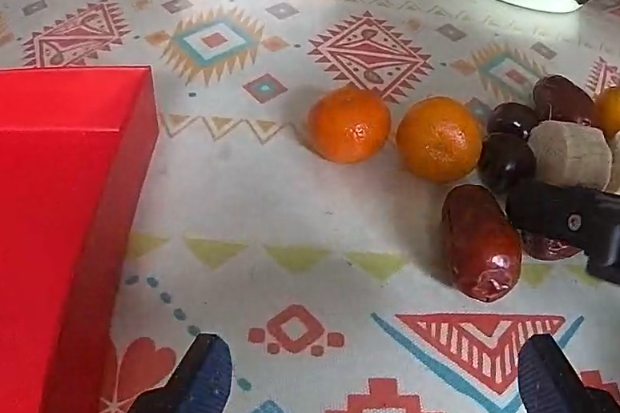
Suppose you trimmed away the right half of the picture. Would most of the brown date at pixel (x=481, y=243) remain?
no
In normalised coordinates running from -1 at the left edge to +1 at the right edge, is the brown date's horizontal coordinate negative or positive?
positive
